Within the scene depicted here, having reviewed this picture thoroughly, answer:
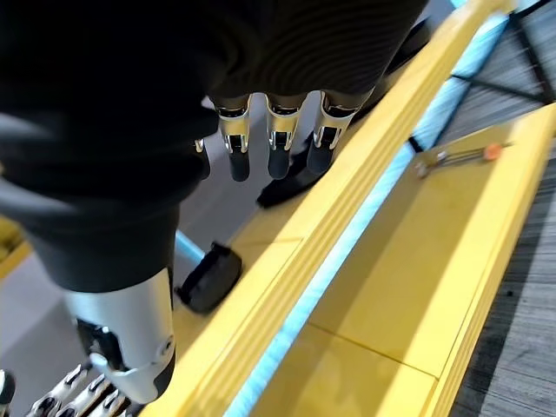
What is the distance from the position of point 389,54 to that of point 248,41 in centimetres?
4.6

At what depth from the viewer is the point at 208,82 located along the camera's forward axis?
0.060m

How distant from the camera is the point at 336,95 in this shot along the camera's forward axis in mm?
113

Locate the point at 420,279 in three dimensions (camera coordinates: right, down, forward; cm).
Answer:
(31.6, 11.8, 56.3)

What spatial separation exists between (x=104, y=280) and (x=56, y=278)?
12 mm

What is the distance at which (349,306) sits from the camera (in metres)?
0.648

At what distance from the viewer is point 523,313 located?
21.01 inches

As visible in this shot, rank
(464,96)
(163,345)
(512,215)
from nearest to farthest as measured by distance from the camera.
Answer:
(163,345) < (512,215) < (464,96)

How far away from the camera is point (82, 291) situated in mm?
79

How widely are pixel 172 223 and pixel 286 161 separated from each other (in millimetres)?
116

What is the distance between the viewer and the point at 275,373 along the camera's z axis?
0.685 metres

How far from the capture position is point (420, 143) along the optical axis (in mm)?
878

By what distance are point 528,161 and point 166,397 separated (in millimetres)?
766

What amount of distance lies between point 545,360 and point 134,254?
689 mm

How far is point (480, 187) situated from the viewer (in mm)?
600

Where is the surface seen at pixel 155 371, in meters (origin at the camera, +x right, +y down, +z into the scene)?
(-0.042, 0.058, 0.107)

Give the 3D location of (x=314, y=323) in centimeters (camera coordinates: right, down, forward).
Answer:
(12.4, 25.8, 69.6)

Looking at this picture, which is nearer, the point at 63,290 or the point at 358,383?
the point at 63,290

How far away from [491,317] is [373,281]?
237mm

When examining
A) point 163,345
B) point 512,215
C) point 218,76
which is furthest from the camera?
point 512,215

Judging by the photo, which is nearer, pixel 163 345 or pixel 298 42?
pixel 298 42

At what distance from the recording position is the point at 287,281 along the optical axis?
0.334 m
